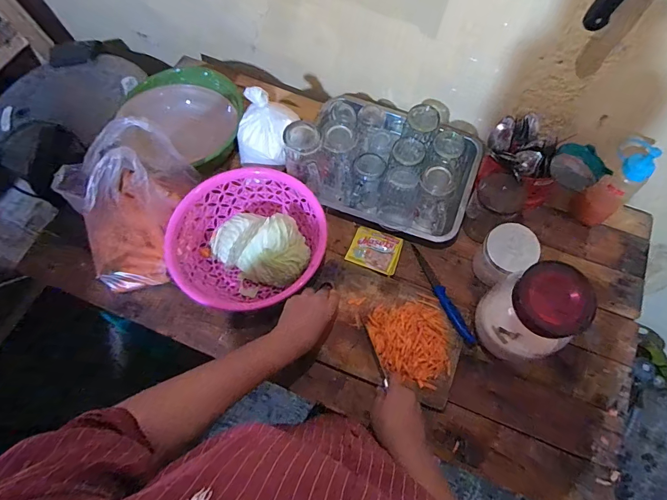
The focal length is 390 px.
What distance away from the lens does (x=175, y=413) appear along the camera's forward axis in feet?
1.633

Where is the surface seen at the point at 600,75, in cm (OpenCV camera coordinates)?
(40.8, -26.8, 55.5)

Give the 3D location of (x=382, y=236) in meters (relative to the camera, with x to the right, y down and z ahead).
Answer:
(0.097, -0.027, 0.745)

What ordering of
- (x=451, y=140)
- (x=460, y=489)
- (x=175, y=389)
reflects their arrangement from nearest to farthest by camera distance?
(x=175, y=389) → (x=451, y=140) → (x=460, y=489)

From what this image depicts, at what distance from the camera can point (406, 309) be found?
0.671m

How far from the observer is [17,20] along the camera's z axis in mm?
1123

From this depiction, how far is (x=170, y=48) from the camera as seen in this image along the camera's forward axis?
43.24 inches

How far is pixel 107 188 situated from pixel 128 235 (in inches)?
4.05

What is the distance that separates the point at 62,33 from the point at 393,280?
1242mm

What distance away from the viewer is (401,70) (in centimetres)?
75.3

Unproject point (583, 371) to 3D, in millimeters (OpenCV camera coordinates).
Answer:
(429, 208, 626)

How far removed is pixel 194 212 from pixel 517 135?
60.4 cm

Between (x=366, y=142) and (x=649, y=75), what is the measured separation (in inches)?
18.40

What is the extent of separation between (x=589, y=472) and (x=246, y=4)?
3.421ft

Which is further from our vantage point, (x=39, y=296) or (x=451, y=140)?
(x=39, y=296)

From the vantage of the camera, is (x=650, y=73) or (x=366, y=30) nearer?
(x=650, y=73)

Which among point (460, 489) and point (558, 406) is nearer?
point (558, 406)

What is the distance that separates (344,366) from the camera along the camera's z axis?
644 mm

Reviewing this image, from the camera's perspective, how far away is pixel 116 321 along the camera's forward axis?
1.434 m

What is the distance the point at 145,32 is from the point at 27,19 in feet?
1.149

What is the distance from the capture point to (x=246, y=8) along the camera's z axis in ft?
2.670

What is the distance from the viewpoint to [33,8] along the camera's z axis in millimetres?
1147

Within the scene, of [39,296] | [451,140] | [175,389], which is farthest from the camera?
[39,296]
